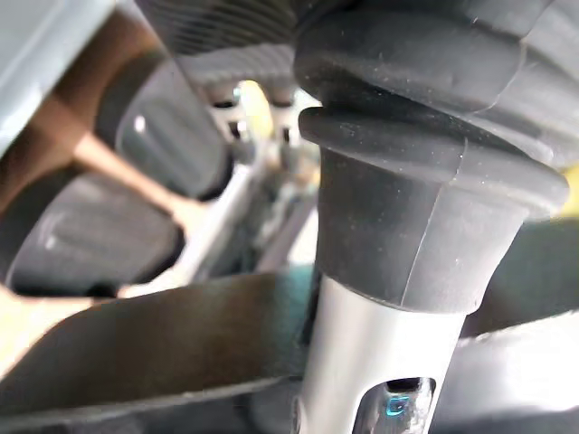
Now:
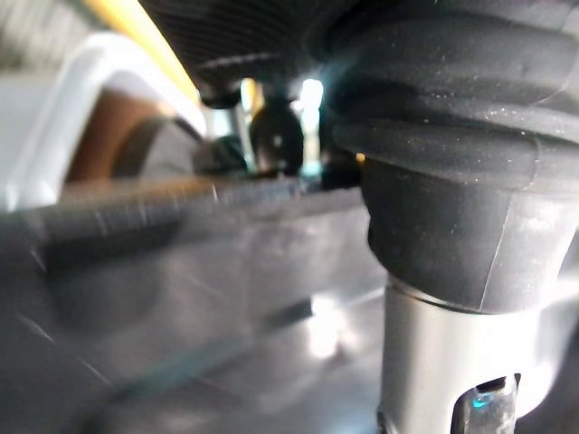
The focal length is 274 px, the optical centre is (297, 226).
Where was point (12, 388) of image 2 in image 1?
out of view
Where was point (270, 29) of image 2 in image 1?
on the gripper
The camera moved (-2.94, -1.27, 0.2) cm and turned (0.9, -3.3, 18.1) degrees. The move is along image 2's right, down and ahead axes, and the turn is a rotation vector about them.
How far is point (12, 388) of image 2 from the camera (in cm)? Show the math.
Same point in image 1: out of view, so can't triangulate
Depth ≈ 10.6 cm
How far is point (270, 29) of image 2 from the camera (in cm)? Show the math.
Same point in image 1: it moves with the camera, so can't triangulate
Depth ≈ 7.3 cm
